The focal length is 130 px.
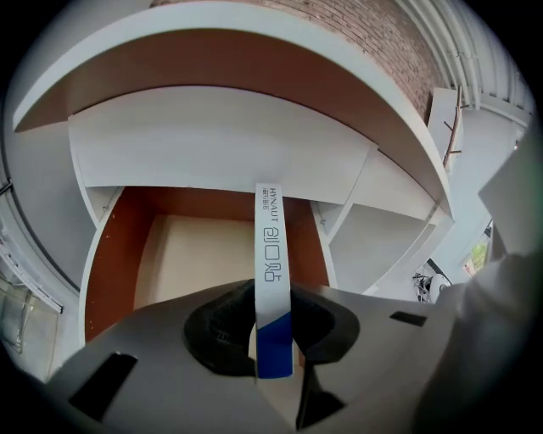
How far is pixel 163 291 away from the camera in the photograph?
0.154 meters

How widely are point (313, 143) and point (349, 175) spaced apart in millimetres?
56

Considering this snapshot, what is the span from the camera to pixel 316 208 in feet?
0.619

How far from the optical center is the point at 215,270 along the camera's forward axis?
0.643 ft

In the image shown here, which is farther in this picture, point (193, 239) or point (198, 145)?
point (193, 239)

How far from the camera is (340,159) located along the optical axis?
0.103 metres

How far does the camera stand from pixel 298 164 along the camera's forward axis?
100 millimetres

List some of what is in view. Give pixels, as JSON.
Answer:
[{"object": "open drawer", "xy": [109, 272]}]

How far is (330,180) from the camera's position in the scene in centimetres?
11.5

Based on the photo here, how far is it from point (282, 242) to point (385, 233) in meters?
0.696

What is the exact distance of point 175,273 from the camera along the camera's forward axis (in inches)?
6.82

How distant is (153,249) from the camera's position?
6.97 inches

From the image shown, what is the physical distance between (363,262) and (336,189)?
2.379 ft

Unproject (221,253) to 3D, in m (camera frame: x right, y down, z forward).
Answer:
(-0.085, 0.062, 0.212)

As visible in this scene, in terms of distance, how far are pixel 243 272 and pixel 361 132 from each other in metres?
0.246

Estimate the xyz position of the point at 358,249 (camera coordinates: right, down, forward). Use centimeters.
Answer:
(50.0, 17.7, 63.7)

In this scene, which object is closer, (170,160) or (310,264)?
(170,160)
